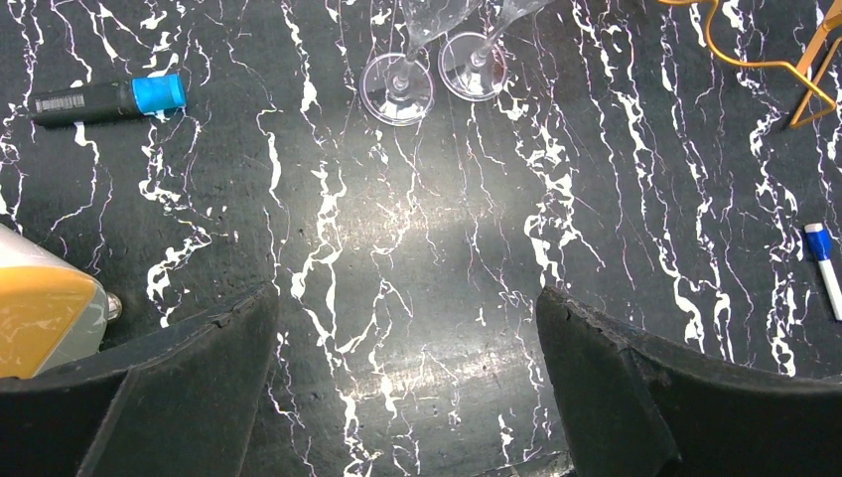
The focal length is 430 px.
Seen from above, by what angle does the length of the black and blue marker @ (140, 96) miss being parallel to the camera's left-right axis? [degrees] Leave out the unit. 13
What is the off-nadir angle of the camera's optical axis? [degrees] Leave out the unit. 14
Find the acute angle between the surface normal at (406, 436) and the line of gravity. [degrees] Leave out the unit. 0
